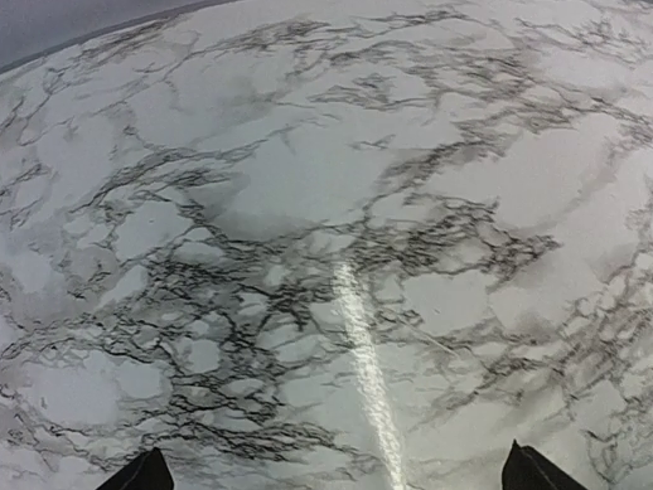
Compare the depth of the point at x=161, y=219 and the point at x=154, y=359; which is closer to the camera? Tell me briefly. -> Looks like the point at x=154, y=359.
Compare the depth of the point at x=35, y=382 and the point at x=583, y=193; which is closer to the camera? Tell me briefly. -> Looks like the point at x=35, y=382.
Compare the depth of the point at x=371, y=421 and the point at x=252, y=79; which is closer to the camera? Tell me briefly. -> Looks like the point at x=371, y=421.
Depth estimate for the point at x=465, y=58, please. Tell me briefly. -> Somewhere near 34.8 centimetres.
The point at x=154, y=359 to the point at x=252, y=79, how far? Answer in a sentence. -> It's about 23.0 centimetres.
